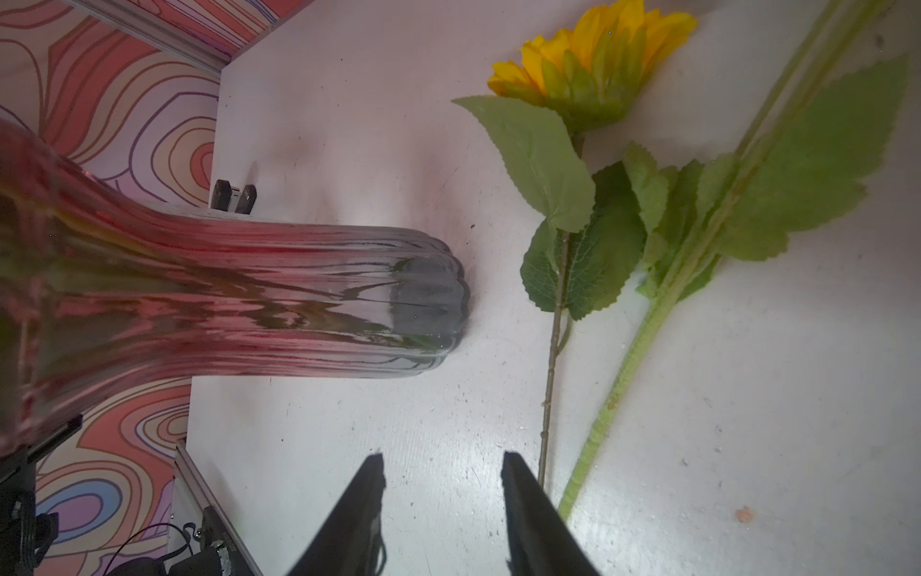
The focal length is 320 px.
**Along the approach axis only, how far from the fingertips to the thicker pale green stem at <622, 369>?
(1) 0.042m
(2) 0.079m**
2

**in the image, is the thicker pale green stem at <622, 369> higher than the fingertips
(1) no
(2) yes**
2

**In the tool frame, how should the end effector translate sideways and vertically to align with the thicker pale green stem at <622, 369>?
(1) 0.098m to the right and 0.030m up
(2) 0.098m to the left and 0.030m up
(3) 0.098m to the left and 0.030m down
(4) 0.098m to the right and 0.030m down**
4

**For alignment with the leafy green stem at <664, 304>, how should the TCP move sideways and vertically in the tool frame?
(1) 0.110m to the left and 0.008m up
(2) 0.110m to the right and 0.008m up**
2

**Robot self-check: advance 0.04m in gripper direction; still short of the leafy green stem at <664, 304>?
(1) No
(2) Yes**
2

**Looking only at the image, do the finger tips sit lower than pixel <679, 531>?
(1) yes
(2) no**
2

